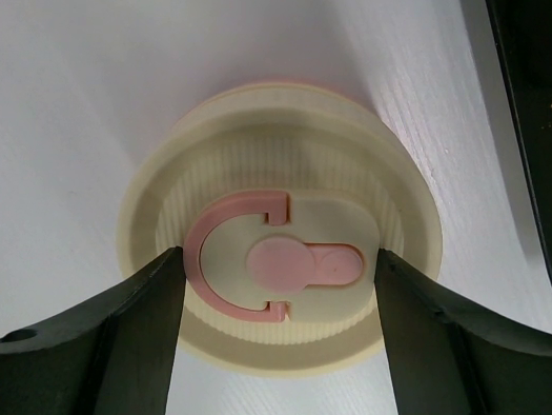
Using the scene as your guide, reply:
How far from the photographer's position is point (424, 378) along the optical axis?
0.092m

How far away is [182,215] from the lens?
14.8cm

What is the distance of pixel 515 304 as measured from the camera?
222 mm

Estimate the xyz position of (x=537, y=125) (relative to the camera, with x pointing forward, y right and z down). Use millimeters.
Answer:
(161, 106, -33)

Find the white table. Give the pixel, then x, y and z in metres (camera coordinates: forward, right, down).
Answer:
[88, 76], at (0.188, -0.085, -0.060)

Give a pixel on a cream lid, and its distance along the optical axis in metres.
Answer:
(267,150), 0.136 metres

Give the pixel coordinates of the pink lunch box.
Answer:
[267,87]

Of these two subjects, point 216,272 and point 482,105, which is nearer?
point 216,272

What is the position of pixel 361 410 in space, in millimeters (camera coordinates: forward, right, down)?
(262, 55, 131)

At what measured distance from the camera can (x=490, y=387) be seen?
6.2 cm

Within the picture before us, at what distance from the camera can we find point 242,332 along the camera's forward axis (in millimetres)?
169

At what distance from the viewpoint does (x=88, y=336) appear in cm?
7.3

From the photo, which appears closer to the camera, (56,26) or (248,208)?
(248,208)

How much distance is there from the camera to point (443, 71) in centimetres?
17.6

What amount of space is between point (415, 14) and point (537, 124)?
0.067 metres

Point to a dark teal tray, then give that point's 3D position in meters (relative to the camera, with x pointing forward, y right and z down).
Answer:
(540, 160), at (0.166, 0.111, -0.020)

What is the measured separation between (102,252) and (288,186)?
5.30 inches

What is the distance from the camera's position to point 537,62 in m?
0.144

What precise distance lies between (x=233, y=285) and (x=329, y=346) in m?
0.049

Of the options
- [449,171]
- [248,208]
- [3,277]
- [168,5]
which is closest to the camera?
[248,208]

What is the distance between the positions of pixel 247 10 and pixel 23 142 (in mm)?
127
